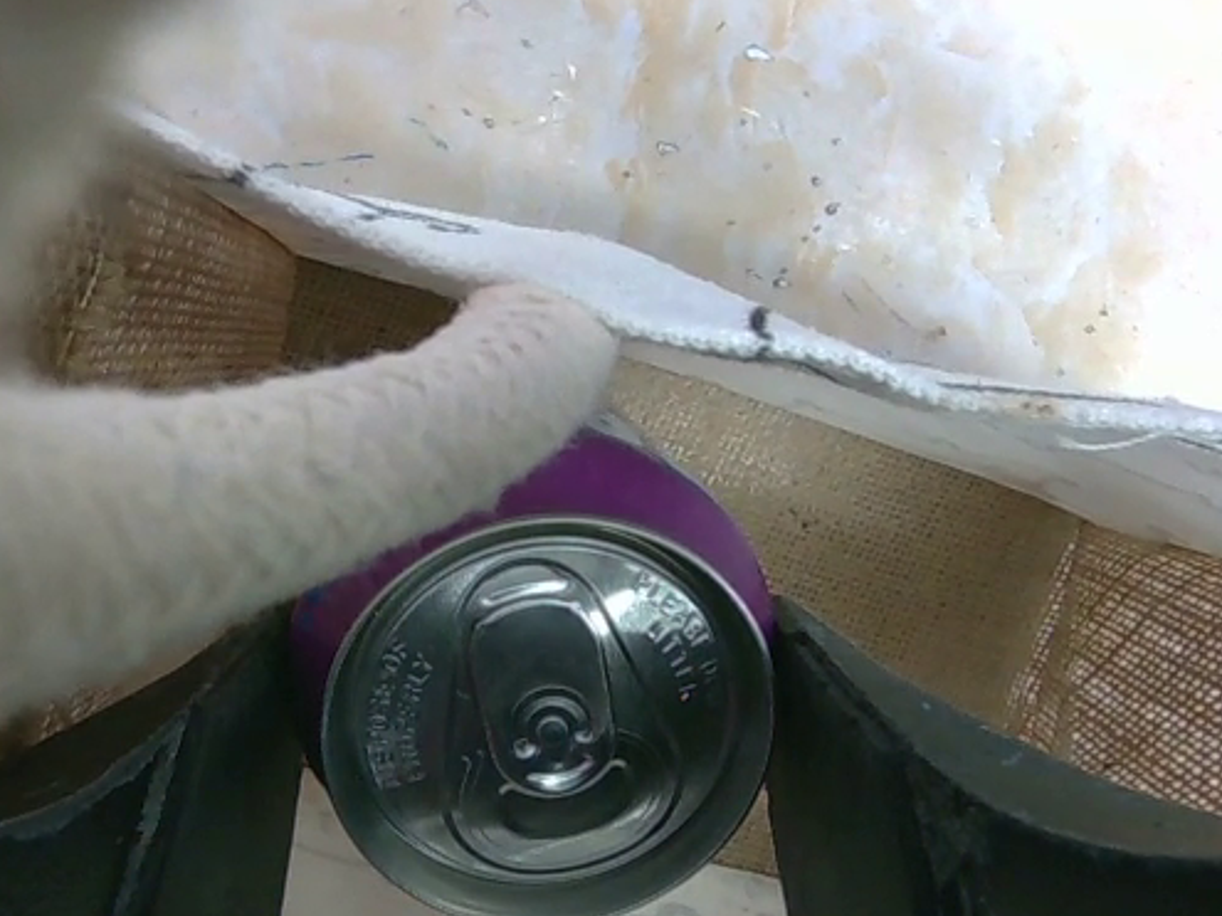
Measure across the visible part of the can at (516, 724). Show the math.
Physical span: about 5.9 cm
Endpoints: (344, 828), (763, 577)
Span in the image = sqrt((763 - 344)^2 + (828 - 577)^2) = 488 px
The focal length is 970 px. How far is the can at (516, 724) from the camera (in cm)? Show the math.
Depth = focal length * physical span / span in the image = 970 * 5.9 / 488 = 11.7 cm
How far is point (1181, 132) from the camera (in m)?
0.233
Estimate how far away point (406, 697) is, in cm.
11.2
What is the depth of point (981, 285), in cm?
23.4
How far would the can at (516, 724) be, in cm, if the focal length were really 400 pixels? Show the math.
Depth = focal length * physical span / span in the image = 400 * 5.9 / 488 = 4.8 cm
